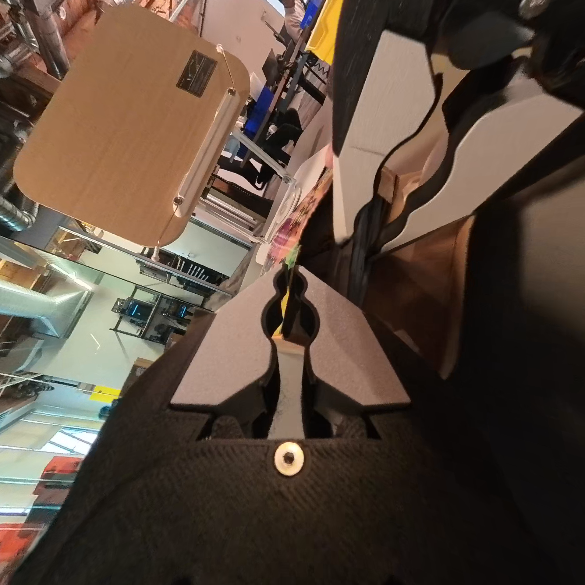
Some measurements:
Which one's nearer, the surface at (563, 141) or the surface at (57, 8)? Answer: the surface at (563, 141)
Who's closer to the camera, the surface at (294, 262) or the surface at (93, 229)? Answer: the surface at (294, 262)
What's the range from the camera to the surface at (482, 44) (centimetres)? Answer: 7.8 cm
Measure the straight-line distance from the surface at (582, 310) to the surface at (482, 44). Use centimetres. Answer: 9.5 cm
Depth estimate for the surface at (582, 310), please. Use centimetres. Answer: 8.6 cm
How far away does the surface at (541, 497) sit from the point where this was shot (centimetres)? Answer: 7.7 cm
